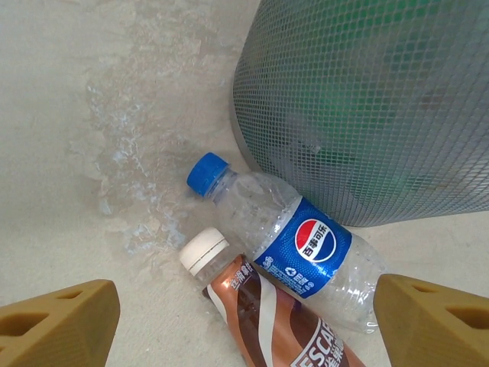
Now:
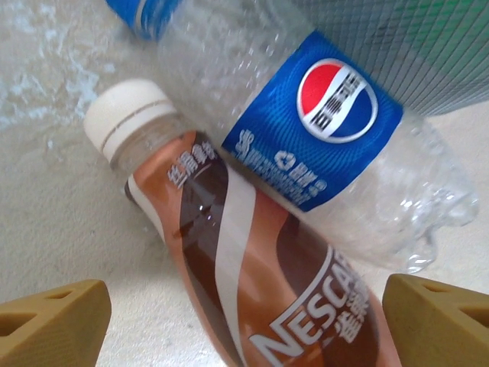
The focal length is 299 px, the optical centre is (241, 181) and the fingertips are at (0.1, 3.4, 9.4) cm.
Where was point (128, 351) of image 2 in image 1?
out of view
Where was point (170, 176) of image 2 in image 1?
[231, 284]
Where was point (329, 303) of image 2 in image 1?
[320, 352]
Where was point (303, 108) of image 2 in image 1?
[298, 246]
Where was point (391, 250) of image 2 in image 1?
[354, 320]
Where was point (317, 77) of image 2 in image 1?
[304, 228]
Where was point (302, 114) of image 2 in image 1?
[298, 248]
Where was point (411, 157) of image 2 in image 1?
[357, 267]
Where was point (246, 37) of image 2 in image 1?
[267, 211]
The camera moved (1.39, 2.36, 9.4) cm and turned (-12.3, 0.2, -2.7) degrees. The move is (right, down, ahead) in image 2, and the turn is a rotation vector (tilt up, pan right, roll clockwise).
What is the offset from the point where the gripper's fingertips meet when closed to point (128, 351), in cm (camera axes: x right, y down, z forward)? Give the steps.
Match in image 1: out of view, so can't triangulate
Depth ≈ 12.1 cm
Right of the camera = (x − centre x) × depth ÷ focal length = (128 − 241) × 12.1 ÷ 299 = -4.6 cm
Down from the camera = (y − centre y) × depth ÷ focal length = (351 − 181) × 12.1 ÷ 299 = 6.9 cm
Offset = (right, down, depth) − fingertips = (-4.6, 6.9, 12.1) − (0.1, 3.4, 9.4) = (-4.7, 3.5, 2.7) cm
If I closed now, would that point be between the fingertips? no
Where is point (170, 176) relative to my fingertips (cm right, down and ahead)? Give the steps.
Match in image 1: (231, 284)
Lens distortion: small
Without the rotation = (231, 284) rotated by (12.3, -0.2, 2.7) degrees = (227, 216)
Disparity in x = 227 − 170 = 57 px
Pixels from centre = 227 − 241 = -14 px
Depth = (focal length × move right − pixels from centre × move ahead) ÷ disparity = (299 × 1.39 − (-14) × 9.4) ÷ 57 = (415.61 − (-131.6)) ÷ 57 = 547.21 ÷ 57 = 9.6 cm
Right of the camera = (x − centre x) × depth ÷ focal length = (170 − 241) × 9.6 ÷ 299 = -2.3 cm
Down from the camera = (y − centre y) × depth ÷ focal length = (176 − 181) × 9.6 ÷ 299 = -0.2 cm
Offset = (right, down, depth) − fingertips = (-2.3, -0.2, 9.6) − (0.1, 3.4, 9.4) = (-2.4, -3.6, 0.2) cm
If I closed now, would that point be between the fingertips? no
